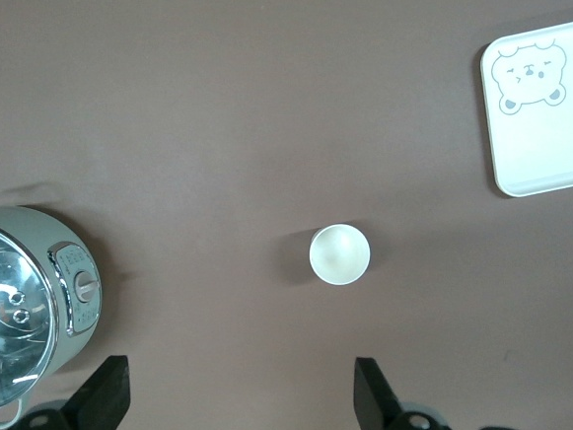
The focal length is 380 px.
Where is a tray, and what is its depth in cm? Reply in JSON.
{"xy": [529, 68], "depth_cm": 52.9}
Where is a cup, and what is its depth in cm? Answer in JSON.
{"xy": [339, 249], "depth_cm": 56.7}
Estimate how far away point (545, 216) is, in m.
0.556
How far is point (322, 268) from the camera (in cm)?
55.9
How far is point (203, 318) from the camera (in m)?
0.583
